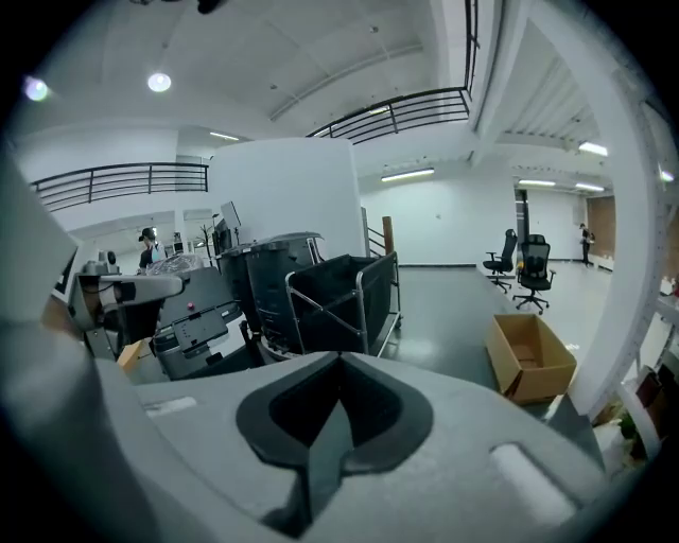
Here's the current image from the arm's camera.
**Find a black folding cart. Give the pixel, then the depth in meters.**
column 341, row 297, 0.79 m

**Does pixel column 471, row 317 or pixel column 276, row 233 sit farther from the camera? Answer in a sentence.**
Between pixel column 471, row 317 and pixel column 276, row 233, the more distant from the lens is pixel column 276, row 233.

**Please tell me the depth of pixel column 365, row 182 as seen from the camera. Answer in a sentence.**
Along the camera's viewing axis, pixel column 365, row 182 is 4.02 m out.

